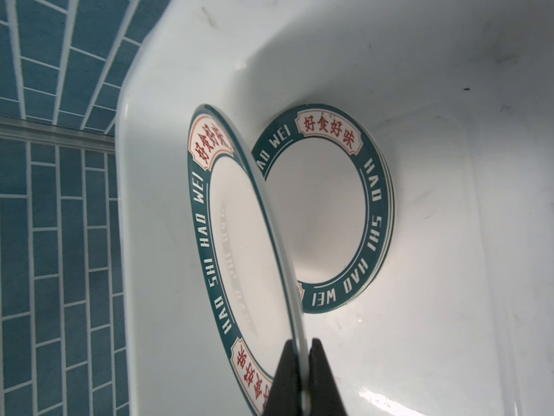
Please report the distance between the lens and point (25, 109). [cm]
That's 47.6 cm.
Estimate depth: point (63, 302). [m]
About 0.545 m.
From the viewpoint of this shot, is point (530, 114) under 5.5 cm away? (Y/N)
N.
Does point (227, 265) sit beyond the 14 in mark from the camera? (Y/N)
N.
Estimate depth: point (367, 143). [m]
It's 0.166 m away.
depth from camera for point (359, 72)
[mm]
I'd estimate 175 mm.
